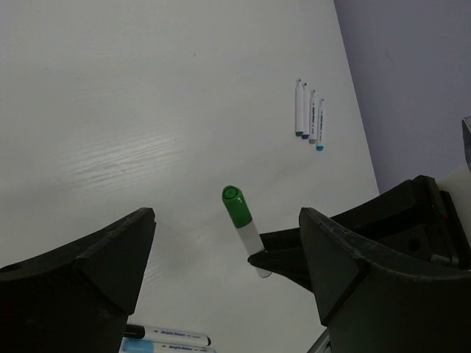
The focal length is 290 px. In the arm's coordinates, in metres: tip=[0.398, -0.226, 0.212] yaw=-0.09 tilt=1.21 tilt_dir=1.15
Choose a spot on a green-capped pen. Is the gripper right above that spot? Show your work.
Green-capped pen: pixel (232, 196)
Going straight down, the gripper lands at: (110, 224)
Error right in the image: about 0.012 m
Error up in the image: about 0.009 m
Image right, in the arm's axes = (cos(yaw), sin(yaw)) = (cos(-0.09), sin(-0.09)) = (0.996, -0.090)
Image up, in the arm's axes = (-sin(yaw), cos(yaw)) = (0.090, 0.996)
Move = error right * image right + error up * image up = 0.012 * (0.996, -0.090) + 0.009 * (0.090, 0.996) = (0.013, 0.008) m
Goal = tip + move = (0.398, -0.226) + (0.013, 0.008) = (0.411, -0.218) m
Distance to move = sqrt(0.013^2 + 0.008^2) = 0.015 m
Lined up (within 0.02 m)? 0.015 < 0.02, so yes
